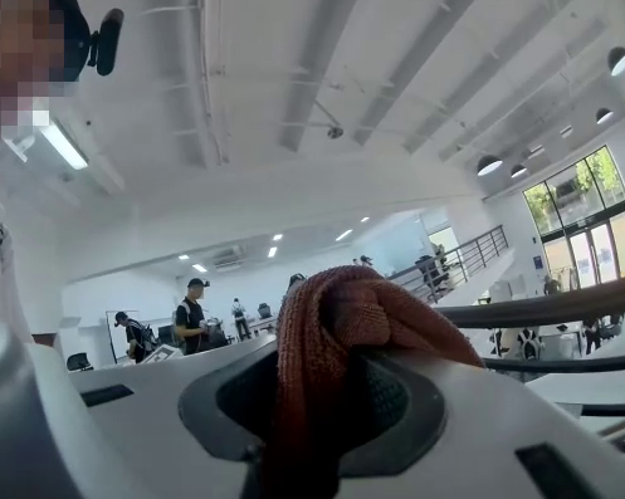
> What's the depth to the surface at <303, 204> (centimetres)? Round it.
288 centimetres
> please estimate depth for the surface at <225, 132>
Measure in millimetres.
2029 millimetres
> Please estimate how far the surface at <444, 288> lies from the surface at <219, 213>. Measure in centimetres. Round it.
473 centimetres
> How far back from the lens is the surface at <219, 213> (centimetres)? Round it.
246 centimetres
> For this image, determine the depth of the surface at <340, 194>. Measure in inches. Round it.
123 inches
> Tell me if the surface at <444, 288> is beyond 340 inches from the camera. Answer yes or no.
No
